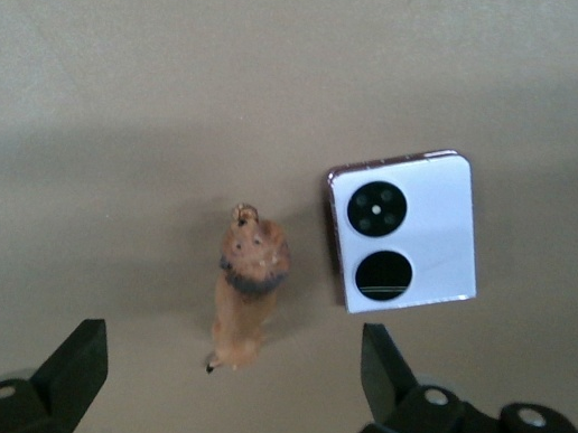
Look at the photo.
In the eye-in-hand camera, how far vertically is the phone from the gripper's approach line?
A correction of 4.3 centimeters up.

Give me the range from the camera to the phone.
22.9 centimeters or so.

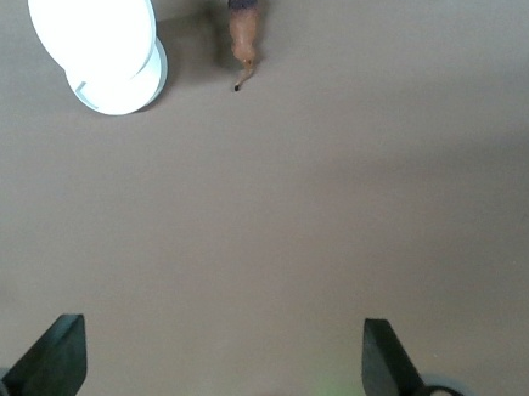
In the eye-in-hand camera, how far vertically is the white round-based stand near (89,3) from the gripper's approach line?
A correction of 17.7 centimeters up.

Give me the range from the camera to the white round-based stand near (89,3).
37.7 centimeters or so.

